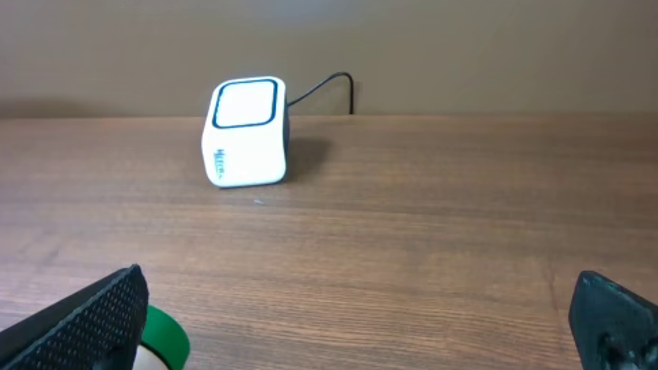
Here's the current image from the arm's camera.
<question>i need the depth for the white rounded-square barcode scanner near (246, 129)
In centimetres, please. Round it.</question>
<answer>Maybe 48 cm.</answer>
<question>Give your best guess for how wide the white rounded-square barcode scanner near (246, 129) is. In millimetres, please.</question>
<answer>93 mm or so.</answer>
